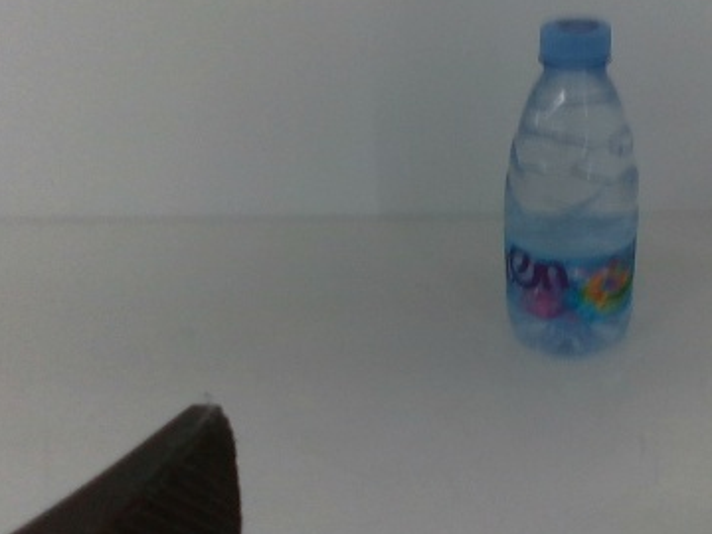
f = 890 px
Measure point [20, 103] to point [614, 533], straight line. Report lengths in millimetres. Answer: roughly 464 mm
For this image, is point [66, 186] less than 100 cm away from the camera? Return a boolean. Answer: true
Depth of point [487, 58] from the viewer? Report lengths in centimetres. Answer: roughly 55.1 cm
